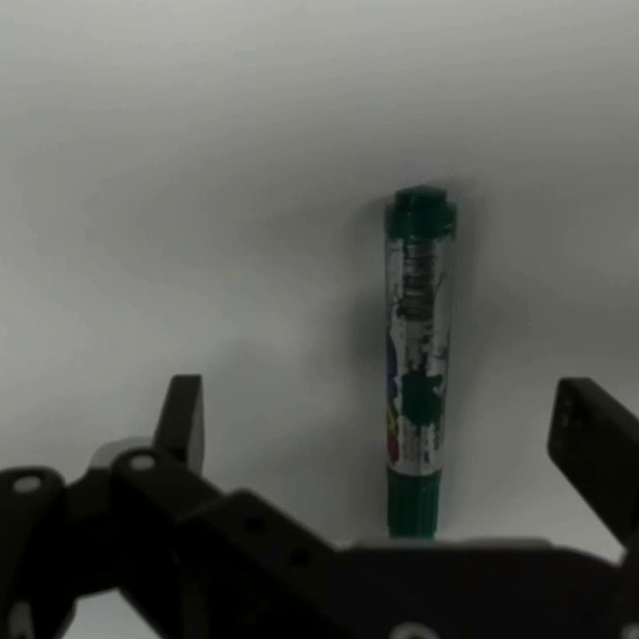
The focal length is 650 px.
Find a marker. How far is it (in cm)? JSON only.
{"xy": [416, 356], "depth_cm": 18.7}
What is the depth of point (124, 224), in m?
0.20
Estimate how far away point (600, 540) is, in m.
0.23
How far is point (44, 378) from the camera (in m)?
0.21
